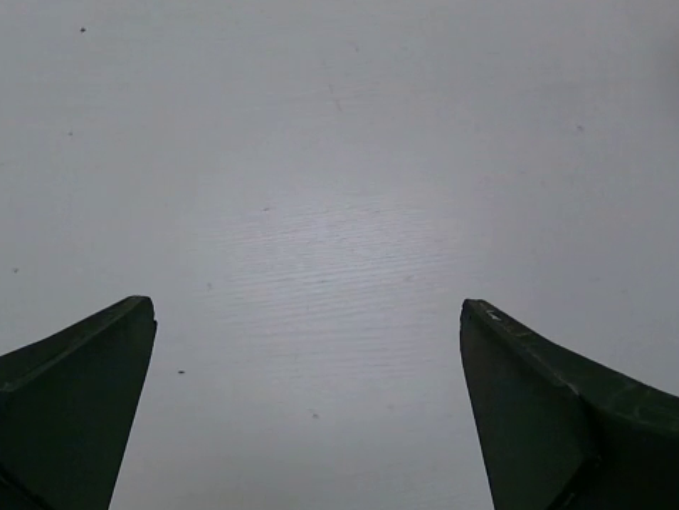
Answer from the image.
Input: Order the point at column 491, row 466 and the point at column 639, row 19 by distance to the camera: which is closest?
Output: The point at column 491, row 466.
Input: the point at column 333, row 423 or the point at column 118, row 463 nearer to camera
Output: The point at column 118, row 463.
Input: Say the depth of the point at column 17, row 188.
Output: 17.2 inches.
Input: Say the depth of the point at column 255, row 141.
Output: 18.0 inches.
